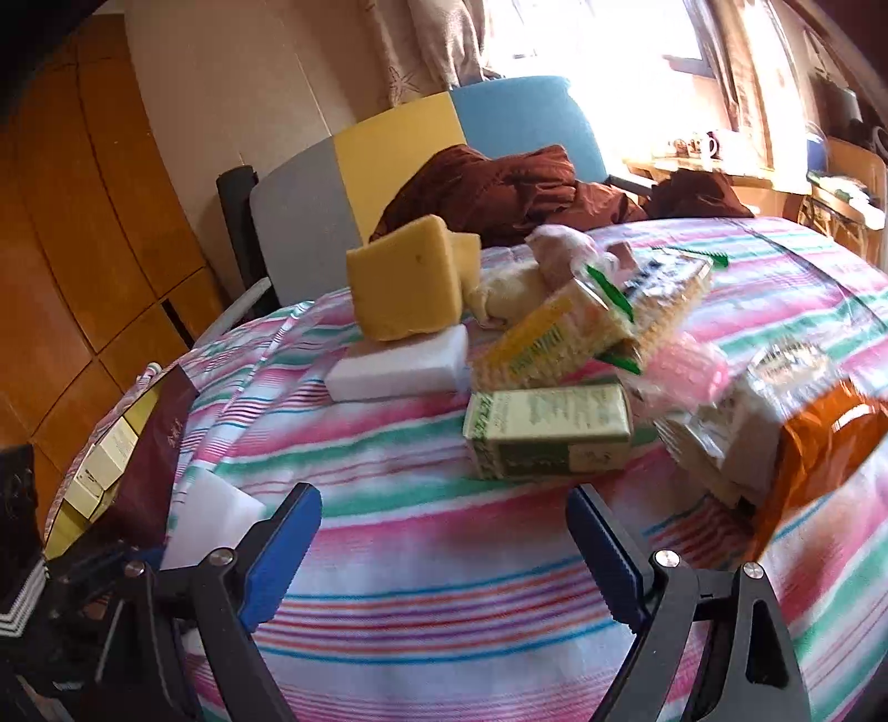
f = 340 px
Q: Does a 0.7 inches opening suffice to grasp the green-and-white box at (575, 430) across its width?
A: no
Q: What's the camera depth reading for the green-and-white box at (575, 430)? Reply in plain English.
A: Maybe 5.1 inches.
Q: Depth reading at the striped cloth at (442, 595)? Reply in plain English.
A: I'd estimate 4.8 inches.
